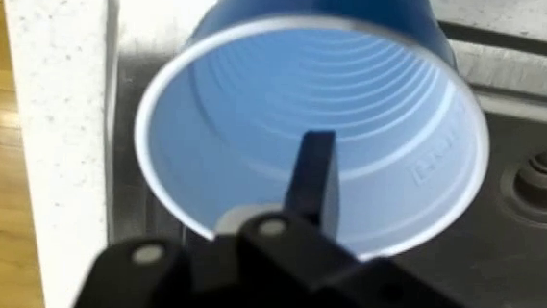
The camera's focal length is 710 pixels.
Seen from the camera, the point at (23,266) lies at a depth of 82.8 inches.
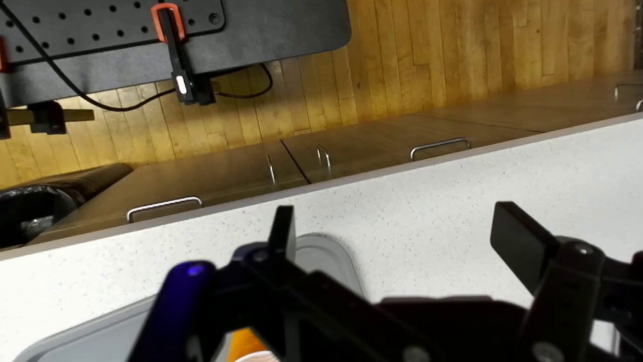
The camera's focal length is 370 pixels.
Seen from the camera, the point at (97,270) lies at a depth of 15.9 inches.
